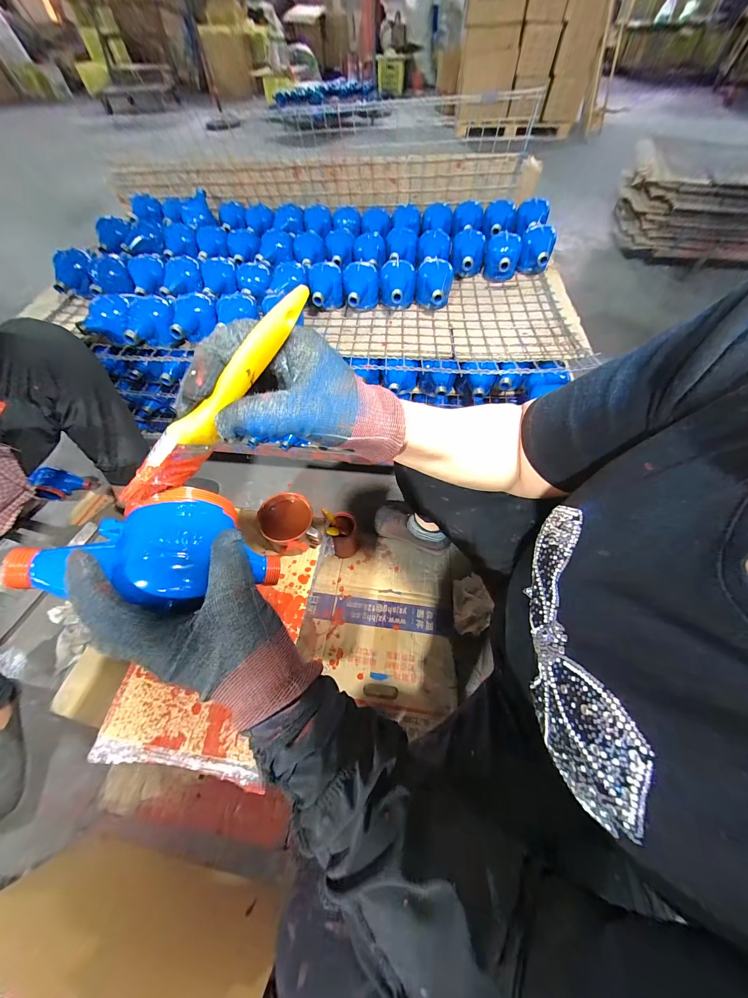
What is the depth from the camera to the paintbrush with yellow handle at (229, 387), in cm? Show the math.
Edge pixels: (308, 287), (130, 510)
Actual span across the line of sight ≈ 17.8 cm
Span in the image = sqrt((308 - 130)^2 + (510 - 287)^2) = 285 px
Focal length ≈ 320 px
Distance = focal length * actual span / span in the image = 320 * 17.8 / 285 = 20.0 cm
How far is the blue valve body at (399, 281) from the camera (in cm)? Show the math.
Edge pixels: (397, 260), (397, 309)
Actual span across the line of sight ≈ 11.6 cm
Span in the image = 309 - 260 = 49 px
Distance = focal length * actual span / span in the image = 320 * 11.6 / 49 = 75.8 cm
